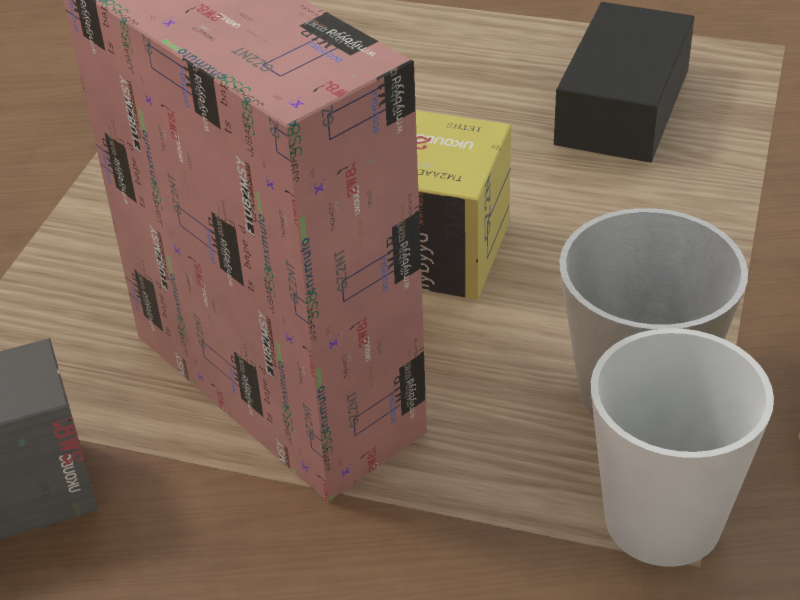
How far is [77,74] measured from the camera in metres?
0.921

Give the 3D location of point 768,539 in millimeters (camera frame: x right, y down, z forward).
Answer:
(163, 106, 616)

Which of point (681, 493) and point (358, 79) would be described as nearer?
point (358, 79)

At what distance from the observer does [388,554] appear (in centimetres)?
61.8

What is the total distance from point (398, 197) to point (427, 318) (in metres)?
0.174

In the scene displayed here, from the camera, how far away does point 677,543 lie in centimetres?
59.2

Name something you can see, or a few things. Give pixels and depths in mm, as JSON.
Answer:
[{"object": "cup", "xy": [646, 281], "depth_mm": 683}]

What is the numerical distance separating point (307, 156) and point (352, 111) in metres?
0.024

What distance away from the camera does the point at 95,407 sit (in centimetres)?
69.2

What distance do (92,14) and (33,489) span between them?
8.26 inches

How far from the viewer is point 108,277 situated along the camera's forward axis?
765 millimetres

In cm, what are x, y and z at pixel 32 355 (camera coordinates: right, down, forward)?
(-16.3, 2.5, 61.8)

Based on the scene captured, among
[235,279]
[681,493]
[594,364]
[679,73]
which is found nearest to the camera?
[681,493]

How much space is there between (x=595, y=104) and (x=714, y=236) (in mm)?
185

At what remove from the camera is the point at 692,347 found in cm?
59.8

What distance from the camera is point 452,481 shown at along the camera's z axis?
25.49 inches

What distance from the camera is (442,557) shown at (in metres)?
0.616

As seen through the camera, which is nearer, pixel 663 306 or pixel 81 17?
pixel 81 17
